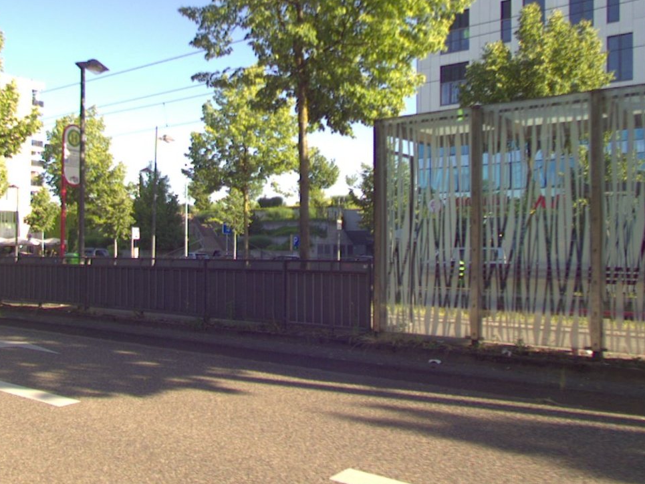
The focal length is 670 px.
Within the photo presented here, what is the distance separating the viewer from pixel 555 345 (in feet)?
24.3

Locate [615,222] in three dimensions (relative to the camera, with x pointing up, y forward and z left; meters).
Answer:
(0.19, 7.00, -2.83)

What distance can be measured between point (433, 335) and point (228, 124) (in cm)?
1723

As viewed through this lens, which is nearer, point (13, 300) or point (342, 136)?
point (342, 136)

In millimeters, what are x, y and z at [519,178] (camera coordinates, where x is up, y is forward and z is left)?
(655, 7505, -2067)

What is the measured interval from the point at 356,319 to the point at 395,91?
330cm

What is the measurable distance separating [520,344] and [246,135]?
54.4ft

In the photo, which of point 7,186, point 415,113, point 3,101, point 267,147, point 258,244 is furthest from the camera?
point 258,244

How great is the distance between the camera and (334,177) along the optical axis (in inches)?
2782

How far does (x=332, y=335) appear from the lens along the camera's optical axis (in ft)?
28.0

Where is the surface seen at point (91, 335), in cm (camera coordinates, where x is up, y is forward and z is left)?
(-142, 1004, 360)

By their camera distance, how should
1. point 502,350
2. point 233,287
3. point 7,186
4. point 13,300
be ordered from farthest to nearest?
point 7,186 > point 13,300 > point 233,287 > point 502,350

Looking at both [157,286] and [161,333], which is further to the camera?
[157,286]

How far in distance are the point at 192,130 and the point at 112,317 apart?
13306 millimetres

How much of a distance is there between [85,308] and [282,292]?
455 cm

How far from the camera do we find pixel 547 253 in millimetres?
7327

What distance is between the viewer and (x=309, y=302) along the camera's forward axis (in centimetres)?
884

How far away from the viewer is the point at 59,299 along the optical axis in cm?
1174

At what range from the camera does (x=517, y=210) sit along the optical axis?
7377 mm

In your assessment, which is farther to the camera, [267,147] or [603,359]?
[267,147]

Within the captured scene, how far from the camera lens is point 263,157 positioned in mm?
23449

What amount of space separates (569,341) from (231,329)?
4.28m

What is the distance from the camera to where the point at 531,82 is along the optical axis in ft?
62.5
